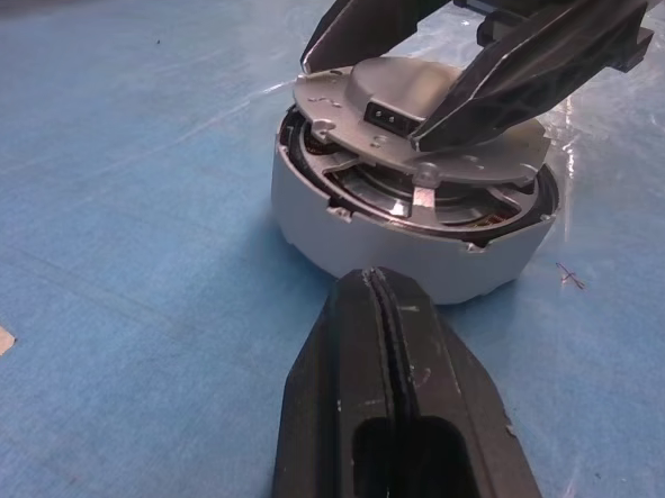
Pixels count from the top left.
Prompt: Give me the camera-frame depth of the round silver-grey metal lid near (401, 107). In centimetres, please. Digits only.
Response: 12.8

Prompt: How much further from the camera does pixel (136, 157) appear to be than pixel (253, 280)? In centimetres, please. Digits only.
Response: 5.5

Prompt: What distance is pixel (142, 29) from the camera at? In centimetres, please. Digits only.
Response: 35.0

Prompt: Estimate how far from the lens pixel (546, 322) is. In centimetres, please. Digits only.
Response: 13.8

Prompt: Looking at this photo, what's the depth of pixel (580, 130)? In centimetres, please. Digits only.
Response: 25.8

